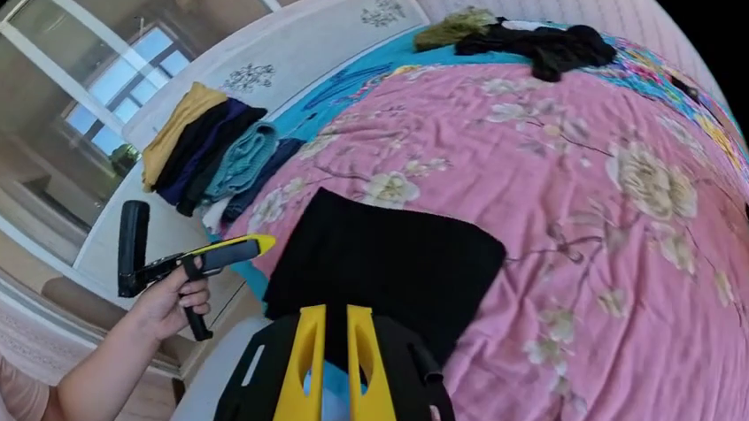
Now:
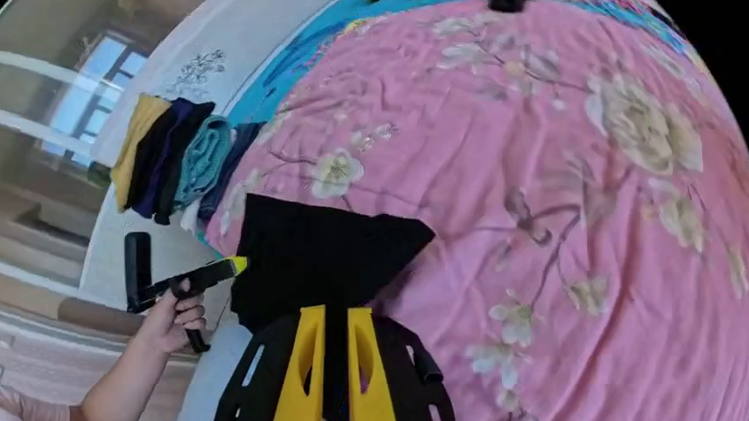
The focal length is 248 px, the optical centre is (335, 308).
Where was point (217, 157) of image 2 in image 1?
[258, 161]
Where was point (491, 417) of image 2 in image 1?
[546, 402]
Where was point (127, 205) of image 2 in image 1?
[155, 187]
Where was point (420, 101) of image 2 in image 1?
[472, 145]
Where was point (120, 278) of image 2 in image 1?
[118, 267]
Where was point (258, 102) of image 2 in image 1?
[296, 123]
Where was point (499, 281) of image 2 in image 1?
[545, 291]
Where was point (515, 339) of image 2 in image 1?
[560, 337]
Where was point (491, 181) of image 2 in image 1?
[535, 215]
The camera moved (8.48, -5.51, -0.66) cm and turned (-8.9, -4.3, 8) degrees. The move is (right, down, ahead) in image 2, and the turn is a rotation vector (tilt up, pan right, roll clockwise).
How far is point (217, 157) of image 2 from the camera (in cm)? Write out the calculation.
Same point in image 1: (258, 161)
Lens distortion: too large to triangulate
Estimated depth ≈ 53.5 cm
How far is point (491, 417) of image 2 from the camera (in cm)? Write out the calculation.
Same point in image 1: (546, 402)
Lens distortion: too large to triangulate
Estimated depth ≈ 16.4 cm
